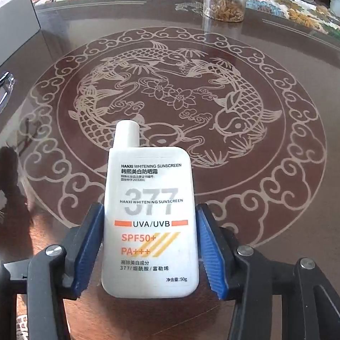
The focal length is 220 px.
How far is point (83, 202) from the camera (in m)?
0.169
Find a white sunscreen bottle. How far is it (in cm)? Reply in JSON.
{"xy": [149, 218], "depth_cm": 10.5}
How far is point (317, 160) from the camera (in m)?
0.171
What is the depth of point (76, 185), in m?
0.178
